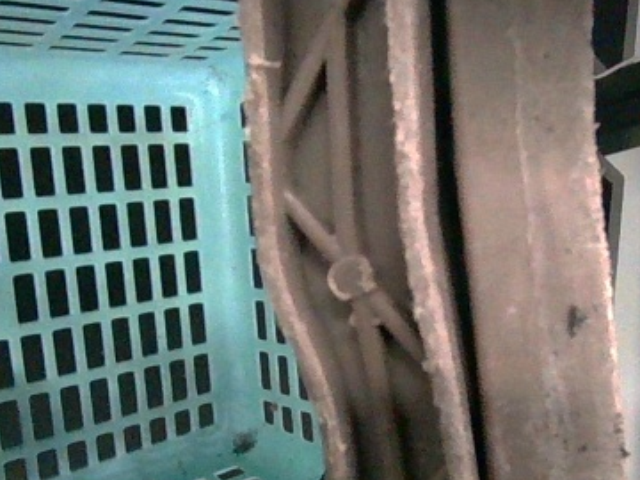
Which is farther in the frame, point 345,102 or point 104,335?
point 104,335

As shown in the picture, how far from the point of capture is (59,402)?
316 mm

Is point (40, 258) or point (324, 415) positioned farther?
point (40, 258)

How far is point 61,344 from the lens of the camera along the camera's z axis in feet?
1.034

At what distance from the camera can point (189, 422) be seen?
0.354 m

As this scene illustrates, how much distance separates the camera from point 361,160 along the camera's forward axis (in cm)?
7.3

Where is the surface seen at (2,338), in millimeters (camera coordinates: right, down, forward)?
(-130, 41, 301)

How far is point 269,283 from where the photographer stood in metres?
0.075

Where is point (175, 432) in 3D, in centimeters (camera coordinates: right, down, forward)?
(-7.0, 9.5, 34.9)

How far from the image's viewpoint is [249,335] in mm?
368

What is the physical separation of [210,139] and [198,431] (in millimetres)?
145

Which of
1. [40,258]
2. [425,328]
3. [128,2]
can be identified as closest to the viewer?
[425,328]

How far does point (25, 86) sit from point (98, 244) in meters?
0.071

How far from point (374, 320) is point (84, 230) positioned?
0.270m

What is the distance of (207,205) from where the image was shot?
35.8cm

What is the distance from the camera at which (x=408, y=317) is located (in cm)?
7.1

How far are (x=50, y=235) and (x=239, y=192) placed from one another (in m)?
0.092

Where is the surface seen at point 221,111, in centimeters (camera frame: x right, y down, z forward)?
(-4.7, -6.3, 35.7)

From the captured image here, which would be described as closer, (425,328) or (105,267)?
(425,328)

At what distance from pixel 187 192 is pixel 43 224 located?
0.226ft

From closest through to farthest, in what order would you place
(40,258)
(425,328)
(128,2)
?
1. (425,328)
2. (128,2)
3. (40,258)

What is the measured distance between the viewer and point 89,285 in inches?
12.63

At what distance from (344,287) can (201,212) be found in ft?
0.955
